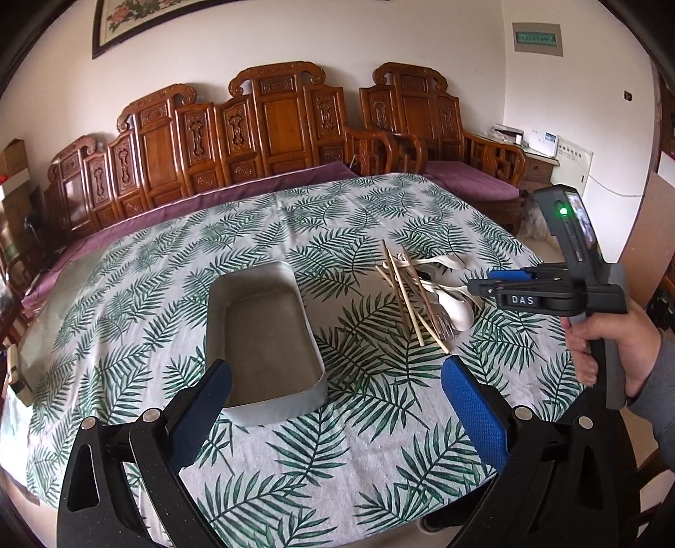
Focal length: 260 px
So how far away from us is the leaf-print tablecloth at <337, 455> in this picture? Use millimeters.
218 millimeters
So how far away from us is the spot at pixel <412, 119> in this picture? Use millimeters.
1294 millimeters
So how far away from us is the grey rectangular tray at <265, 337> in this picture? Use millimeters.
334 millimeters
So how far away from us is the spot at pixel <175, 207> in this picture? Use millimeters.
1072 millimeters
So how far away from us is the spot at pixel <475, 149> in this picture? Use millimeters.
1308 millimeters
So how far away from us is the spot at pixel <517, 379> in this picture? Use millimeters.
256 millimeters
